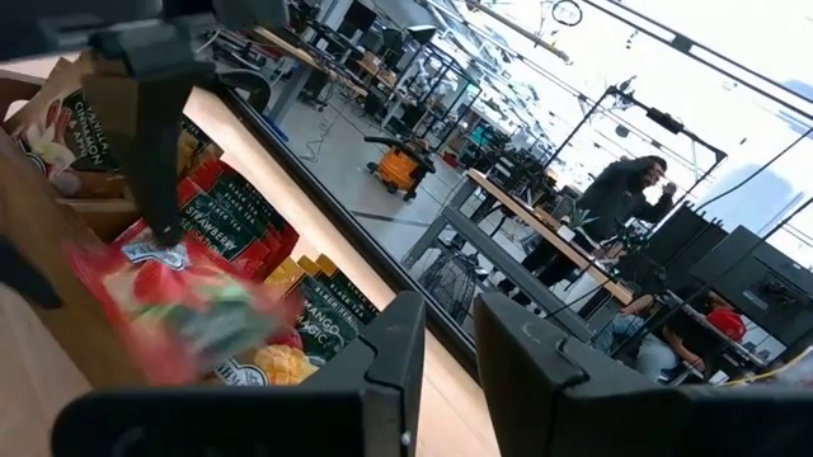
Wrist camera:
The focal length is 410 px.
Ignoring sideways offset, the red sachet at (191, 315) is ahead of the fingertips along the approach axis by 4.7 centimeters.
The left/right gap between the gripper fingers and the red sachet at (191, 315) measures 9.9 centimeters left.
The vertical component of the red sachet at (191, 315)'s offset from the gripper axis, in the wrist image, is 3.5 centimeters down.
